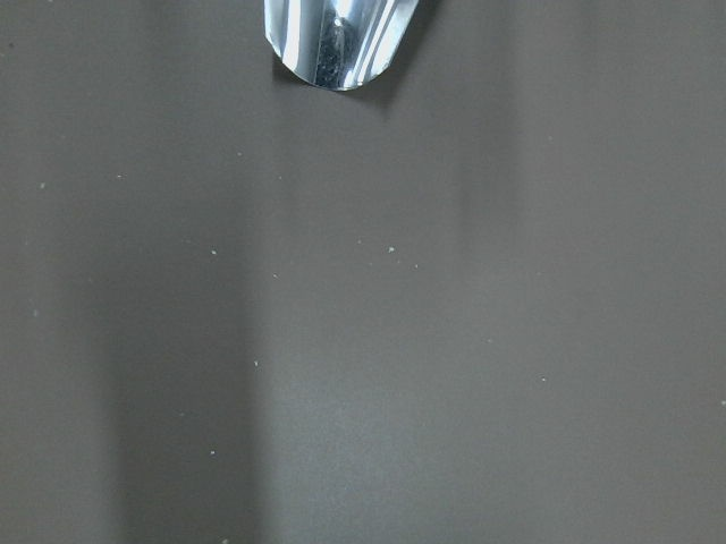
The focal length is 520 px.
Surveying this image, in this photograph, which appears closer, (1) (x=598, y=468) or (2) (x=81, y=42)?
(2) (x=81, y=42)

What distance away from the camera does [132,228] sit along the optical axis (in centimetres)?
30.1

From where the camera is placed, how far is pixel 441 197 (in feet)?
1.00

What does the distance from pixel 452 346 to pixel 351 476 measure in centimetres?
9.9

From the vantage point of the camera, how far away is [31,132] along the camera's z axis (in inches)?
11.62

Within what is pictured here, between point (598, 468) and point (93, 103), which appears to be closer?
point (93, 103)

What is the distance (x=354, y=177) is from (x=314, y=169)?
0.076ft

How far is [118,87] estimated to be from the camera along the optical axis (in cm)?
29.5

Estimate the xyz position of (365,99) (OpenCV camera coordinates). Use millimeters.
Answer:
(1, -98, 301)

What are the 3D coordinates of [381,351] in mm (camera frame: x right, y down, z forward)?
(10, 48, 311)

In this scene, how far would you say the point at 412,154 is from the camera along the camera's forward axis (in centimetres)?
30.4

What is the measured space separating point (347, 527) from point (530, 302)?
175 millimetres

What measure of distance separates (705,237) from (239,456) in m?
0.31

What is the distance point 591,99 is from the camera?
0.30 metres

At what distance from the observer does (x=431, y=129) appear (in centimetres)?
30.3

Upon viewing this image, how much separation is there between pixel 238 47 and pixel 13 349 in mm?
218

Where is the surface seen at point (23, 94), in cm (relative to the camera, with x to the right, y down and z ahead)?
(-19.2, -9.9, 29.4)

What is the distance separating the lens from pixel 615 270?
312 mm

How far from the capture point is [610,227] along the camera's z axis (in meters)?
0.31

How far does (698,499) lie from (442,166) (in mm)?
260

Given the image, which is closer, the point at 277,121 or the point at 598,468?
the point at 277,121
